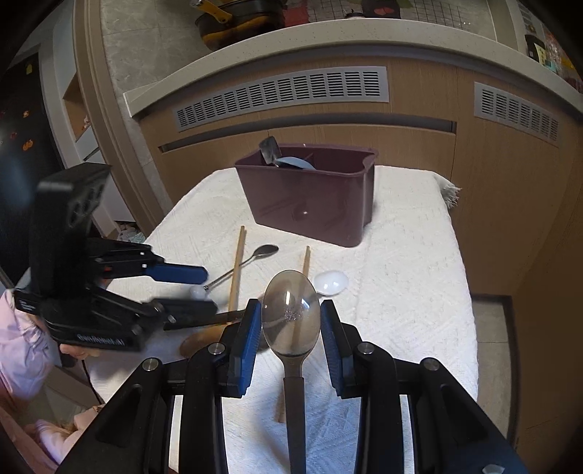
farther of pixel [235, 277] and pixel [309, 140]	pixel [309, 140]
farthest of pixel [427, 216] and pixel [397, 282]	pixel [427, 216]
pixel [208, 124] depth (millimeters)	530
